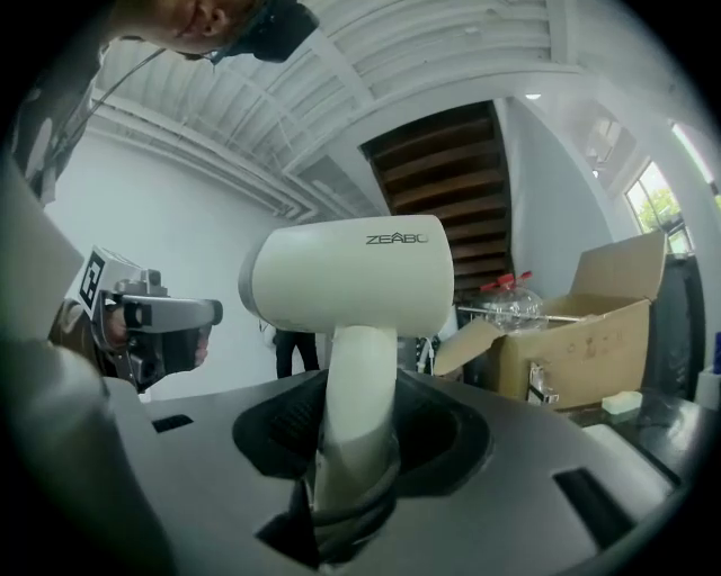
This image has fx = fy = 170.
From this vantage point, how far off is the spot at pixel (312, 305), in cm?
Roughly 8.9 centimetres.
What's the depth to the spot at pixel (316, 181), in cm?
It's 175.4 centimetres away.
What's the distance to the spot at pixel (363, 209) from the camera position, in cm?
It's 258.1 centimetres away.
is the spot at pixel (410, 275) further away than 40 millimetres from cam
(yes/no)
Yes
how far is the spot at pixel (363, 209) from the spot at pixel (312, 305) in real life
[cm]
About 279.4 centimetres, straight-line.
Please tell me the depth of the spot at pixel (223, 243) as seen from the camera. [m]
I'd estimate 1.588 metres.
